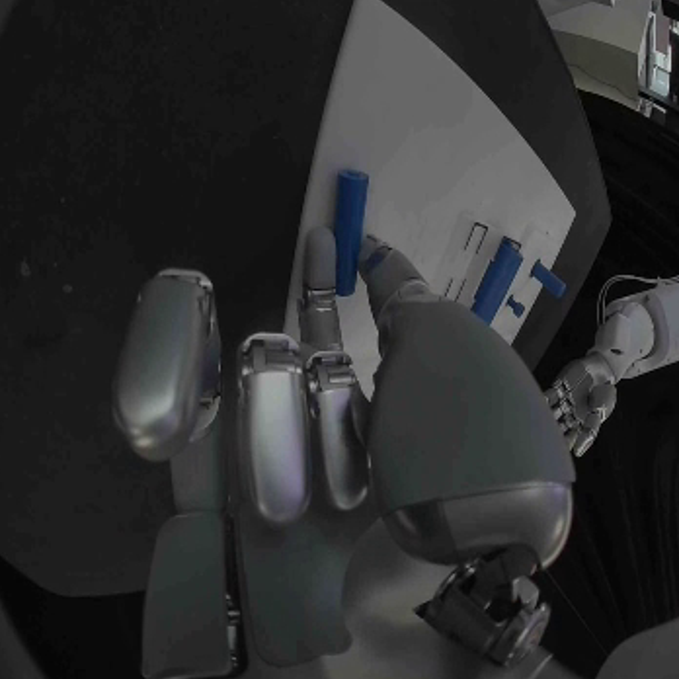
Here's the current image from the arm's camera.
From this vantage point, how far off is the blue bar at (x=352, y=207)? Use a full sentence. Answer: Along the camera's viewing axis, the blue bar at (x=352, y=207) is 116 mm out.
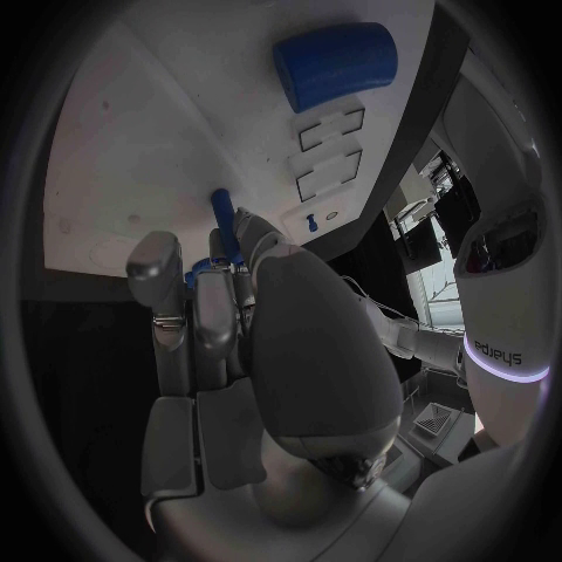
From this vantage point, how far off is the small blue peg at (x=224, y=218)? Use a full sentence. Answer: Along the camera's viewing axis, the small blue peg at (x=224, y=218) is 111 mm out.
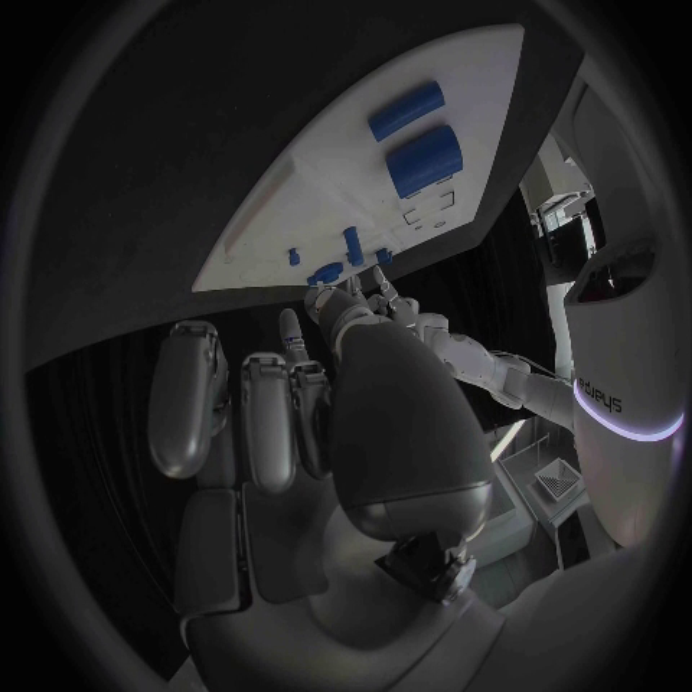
From this vantage point, how far off is the board at (x=303, y=202)? Use a full sentence. Answer: Along the camera's viewing axis, the board at (x=303, y=202) is 142 mm out.
